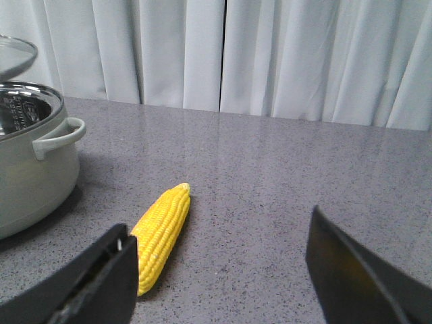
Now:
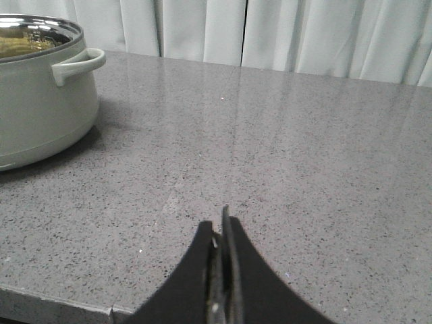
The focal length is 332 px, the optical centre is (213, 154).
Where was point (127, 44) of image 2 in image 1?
[107, 92]
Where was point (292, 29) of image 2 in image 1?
[266, 78]
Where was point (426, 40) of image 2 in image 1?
[392, 86]
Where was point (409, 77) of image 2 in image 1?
[378, 118]
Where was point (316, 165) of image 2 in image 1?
[293, 220]
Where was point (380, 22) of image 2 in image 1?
[347, 71]
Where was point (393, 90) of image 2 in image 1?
[363, 134]
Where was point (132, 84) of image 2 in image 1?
[113, 136]
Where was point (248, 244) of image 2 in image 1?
on the gripper
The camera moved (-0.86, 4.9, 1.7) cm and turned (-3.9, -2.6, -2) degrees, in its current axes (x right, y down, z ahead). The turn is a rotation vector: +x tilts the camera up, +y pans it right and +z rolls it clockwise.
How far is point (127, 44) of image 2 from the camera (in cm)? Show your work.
Match in image 1: (107, 92)
Lens distortion: small
With the camera's turn undone = (107, 92) rotated by (3.9, 2.6, 2) degrees = (124, 66)
Parallax in y = 66 − 44 = 22 px
Pixels from centre = 66 − 154 = -88 px
Depth = (focal length × move down − pixels from centre × move ahead) / parallax = (332 × 4.9 − (-88) × 1.7) / 22 = (1626.8 − (-149.6)) / 22 = 1776.4 / 22 = 80.7 cm
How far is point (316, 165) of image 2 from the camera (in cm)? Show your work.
Match in image 1: (293, 220)
Lens distortion: small
With the camera's turn undone = (293, 220) rotated by (3.9, 2.6, 2) degrees = (306, 200)
Parallax in y = 200 − 165 = 35 px
Pixels from centre = 200 − 154 = 46 px
Depth = (focal length × move down − pixels from centre × move ahead) / parallax = (332 × 4.9 − 46 × 1.7) / 35 = (1626.8 − 78.2) / 35 = 1548.6 / 35 = 44.2 cm
